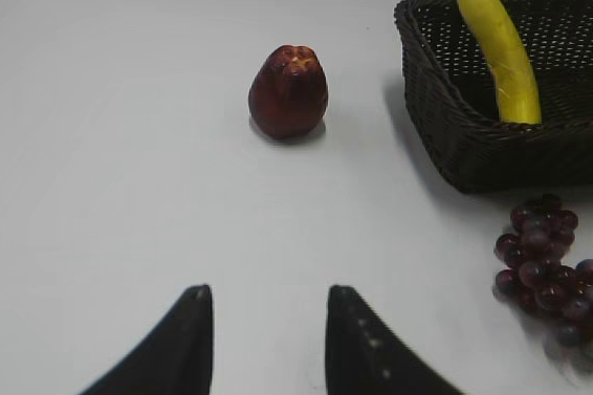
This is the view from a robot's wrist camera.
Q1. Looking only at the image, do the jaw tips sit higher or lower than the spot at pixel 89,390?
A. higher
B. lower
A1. A. higher

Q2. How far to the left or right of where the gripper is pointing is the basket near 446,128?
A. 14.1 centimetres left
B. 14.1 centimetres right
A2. B. 14.1 centimetres right

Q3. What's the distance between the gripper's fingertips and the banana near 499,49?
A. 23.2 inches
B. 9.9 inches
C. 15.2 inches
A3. C. 15.2 inches

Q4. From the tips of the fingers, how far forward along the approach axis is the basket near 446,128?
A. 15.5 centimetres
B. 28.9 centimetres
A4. B. 28.9 centimetres

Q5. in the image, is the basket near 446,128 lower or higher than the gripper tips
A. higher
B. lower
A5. A. higher

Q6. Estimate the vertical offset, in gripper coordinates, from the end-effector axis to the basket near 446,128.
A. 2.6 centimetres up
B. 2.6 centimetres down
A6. B. 2.6 centimetres down

